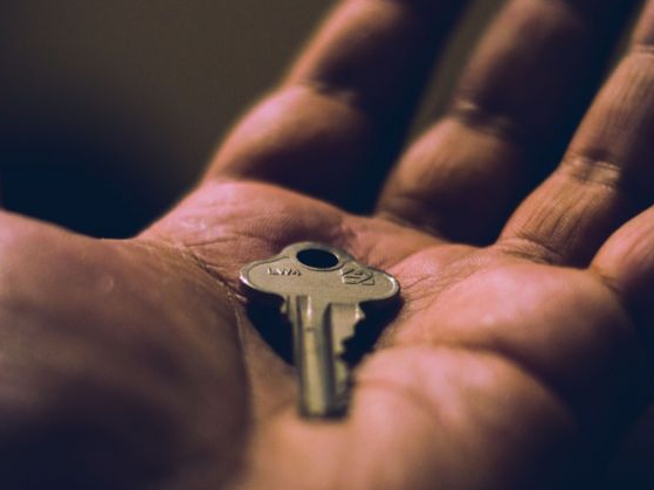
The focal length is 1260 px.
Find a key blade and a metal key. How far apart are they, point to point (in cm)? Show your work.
Key blade: pixel (314, 357), depth ~ 18.6 cm
Metal key: pixel (321, 315), depth ~ 19.6 cm
Gap in the image plane ~ 0.6 cm
Depth gap = 19.6 - 18.6 = 1.0 cm
Total distance = sqrt(gap in the image plane**2 + depth gap**2) = sqrt(0.6**2 + 1.0**2) = 1.2 cm
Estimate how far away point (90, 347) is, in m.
0.174
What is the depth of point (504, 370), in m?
0.178
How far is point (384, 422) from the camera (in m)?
0.172
